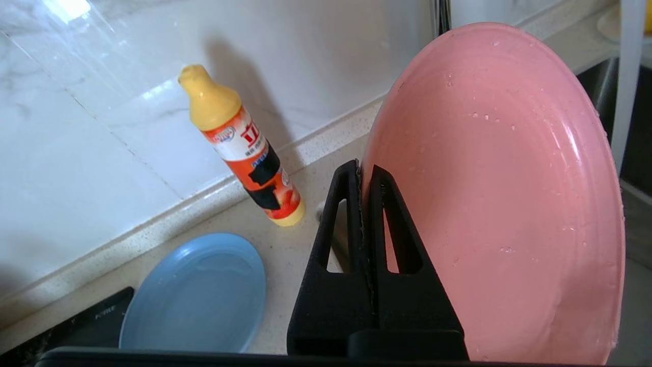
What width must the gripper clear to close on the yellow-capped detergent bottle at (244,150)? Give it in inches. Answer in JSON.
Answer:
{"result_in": 2.3}
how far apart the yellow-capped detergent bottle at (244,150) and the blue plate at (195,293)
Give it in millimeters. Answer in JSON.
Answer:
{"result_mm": 215}
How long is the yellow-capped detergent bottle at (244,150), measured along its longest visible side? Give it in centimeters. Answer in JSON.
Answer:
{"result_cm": 24.5}
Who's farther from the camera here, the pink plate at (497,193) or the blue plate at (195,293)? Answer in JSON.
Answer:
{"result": "blue plate"}
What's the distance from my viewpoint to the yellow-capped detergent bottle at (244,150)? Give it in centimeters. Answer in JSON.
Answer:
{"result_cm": 40.2}
